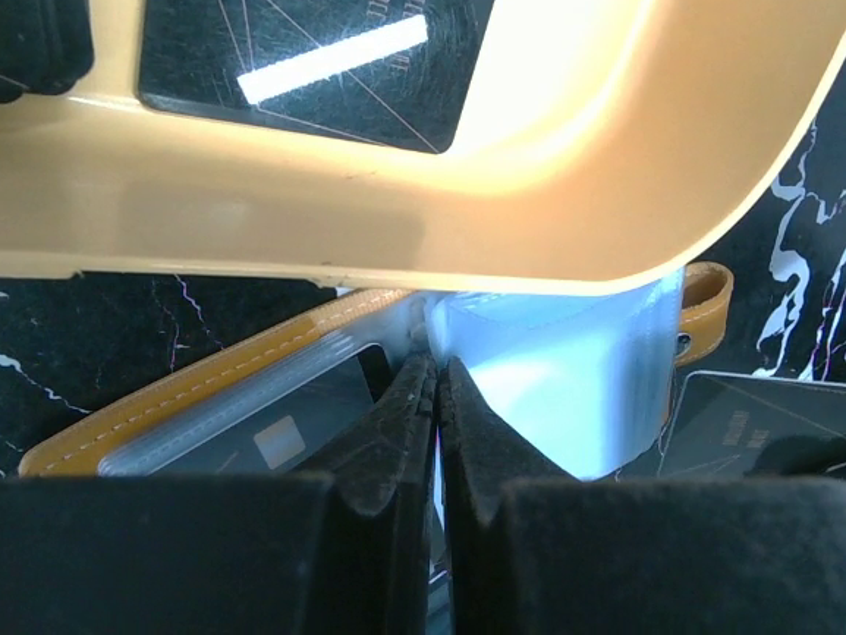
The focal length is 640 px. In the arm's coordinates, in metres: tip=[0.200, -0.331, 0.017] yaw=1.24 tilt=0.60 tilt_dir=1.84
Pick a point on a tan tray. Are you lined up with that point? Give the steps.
Tan tray: pixel (669, 34)
Spot straight below the gripper: (427, 356)
Offset right in the image ≈ 0.046 m
Offset up in the image ≈ 0.071 m
Image right, in the arm's axes = (cos(yaw), sin(yaw)) = (cos(1.24), sin(1.24)) = (0.325, 0.946)
Image up, in the arm's axes = (-sin(yaw), cos(yaw)) = (-0.946, 0.325)
Move = offset right × image right + offset up × image up = 0.046 × (0.325, 0.946) + 0.071 × (-0.946, 0.325) = (-0.052, 0.067) m
New position = tip + move = (0.200, -0.331) + (-0.052, 0.067) = (0.148, -0.264) m
Distance to move = √((-0.052)² + 0.067²) = 0.085 m
Lined up (within 0.02 m)? 0.085 ≥ 0.02, so no
